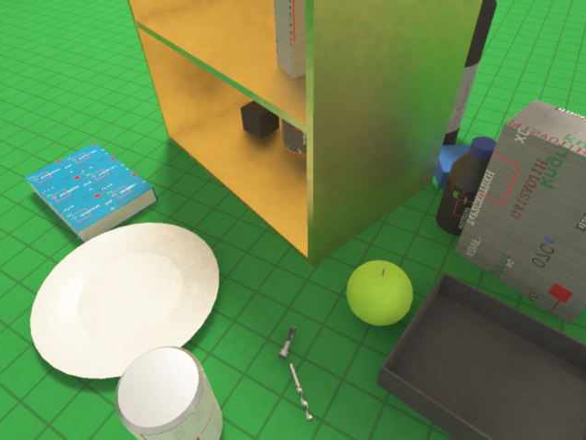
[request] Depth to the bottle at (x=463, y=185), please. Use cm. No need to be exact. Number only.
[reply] 53
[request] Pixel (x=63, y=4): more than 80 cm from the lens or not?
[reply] Yes
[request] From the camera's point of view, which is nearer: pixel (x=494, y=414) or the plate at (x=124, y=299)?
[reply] pixel (x=494, y=414)
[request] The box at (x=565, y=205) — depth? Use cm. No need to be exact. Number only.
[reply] 42
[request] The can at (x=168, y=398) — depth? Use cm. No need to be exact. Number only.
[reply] 33
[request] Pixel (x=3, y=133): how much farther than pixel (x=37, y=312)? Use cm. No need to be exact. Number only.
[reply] 31
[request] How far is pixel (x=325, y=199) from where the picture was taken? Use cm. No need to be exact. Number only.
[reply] 48
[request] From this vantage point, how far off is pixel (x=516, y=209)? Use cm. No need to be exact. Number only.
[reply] 46
